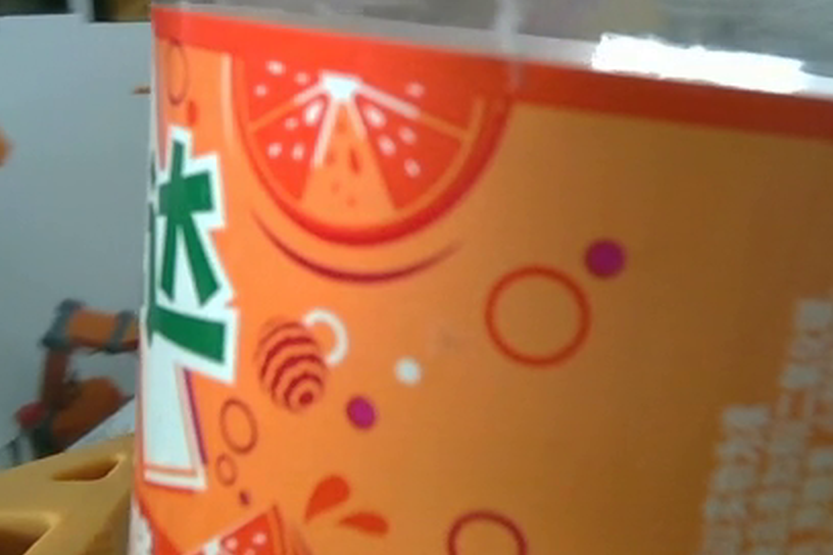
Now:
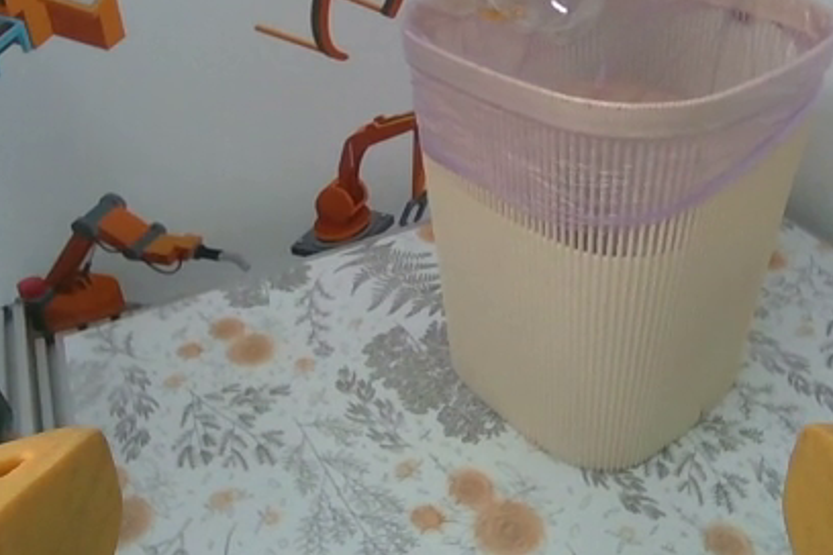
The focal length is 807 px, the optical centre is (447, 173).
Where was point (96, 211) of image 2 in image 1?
[59, 322]
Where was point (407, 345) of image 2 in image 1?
hidden
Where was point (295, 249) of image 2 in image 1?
hidden
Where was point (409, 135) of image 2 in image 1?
hidden
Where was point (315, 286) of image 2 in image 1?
hidden
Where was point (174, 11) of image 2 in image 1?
[48, 106]
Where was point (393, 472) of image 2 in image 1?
hidden
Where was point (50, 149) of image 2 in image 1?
out of view
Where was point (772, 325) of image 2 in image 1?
hidden
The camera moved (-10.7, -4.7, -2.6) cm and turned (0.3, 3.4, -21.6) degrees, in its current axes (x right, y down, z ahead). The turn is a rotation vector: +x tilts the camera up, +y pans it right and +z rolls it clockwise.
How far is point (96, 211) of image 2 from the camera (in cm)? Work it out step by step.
In image 1: (59, 322)
Lens distortion: small
With the camera's turn undone = (59, 322) rotated by (-0.3, -3.4, 21.6) degrees = (-31, 164)
Parallax in x = -31 - 96 = -127 px
Pixels from centre = -31 - 447 = -478 px
Depth = (focal length * move right - pixels from centre * move ahead) / parallax = (807 * (-10.7) - (-478) * (-2.6)) / (-127) = (-8634.9 - 1242.8) / (-127) = -9877.7 / (-127) = 77.8 cm
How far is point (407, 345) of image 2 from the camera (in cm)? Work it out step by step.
In image 1: hidden, so can't triangulate
Depth: about 70.4 cm
